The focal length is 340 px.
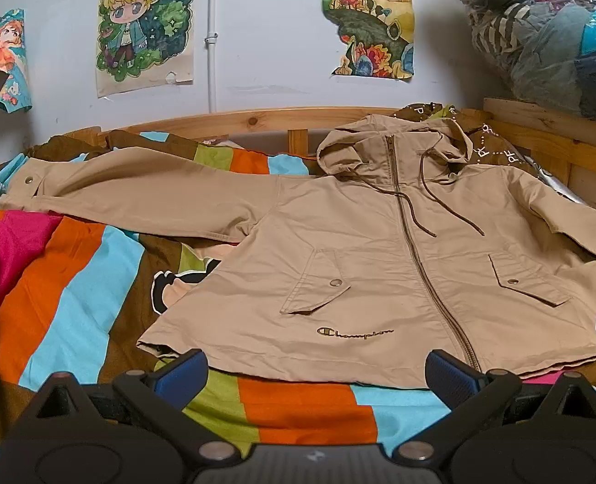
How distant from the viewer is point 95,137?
58.6 centimetres

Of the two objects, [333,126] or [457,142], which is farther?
[333,126]

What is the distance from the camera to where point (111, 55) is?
71.7 centimetres

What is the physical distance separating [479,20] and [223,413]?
3.085 ft

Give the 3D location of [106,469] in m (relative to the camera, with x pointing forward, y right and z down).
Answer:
(0.045, -0.037, 0.041)

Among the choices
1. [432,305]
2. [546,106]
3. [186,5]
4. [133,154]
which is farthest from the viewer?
[186,5]

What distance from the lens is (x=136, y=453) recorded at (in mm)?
52

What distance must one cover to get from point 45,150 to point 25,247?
0.39 meters

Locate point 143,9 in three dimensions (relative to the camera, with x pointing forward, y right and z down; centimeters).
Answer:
(67.9, -41.6, -62.4)

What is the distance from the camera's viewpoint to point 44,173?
1.470 feet

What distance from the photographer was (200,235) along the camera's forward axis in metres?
0.46

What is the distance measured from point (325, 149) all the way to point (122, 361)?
0.51 m

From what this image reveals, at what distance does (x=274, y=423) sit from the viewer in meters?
0.22

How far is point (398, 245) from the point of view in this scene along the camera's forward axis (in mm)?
457

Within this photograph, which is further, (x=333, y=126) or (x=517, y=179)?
(x=333, y=126)

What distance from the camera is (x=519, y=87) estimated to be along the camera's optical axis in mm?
610

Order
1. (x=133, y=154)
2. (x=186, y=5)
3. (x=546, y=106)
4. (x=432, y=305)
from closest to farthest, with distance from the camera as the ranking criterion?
(x=432, y=305) < (x=133, y=154) < (x=546, y=106) < (x=186, y=5)

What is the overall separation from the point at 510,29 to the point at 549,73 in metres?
0.14

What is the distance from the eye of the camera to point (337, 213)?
512 mm

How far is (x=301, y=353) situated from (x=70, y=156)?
0.61m

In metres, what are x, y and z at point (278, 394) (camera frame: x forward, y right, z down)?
(0.244, -0.016, 0.116)

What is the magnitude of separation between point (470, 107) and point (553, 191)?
0.51 meters

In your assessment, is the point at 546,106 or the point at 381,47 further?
the point at 381,47
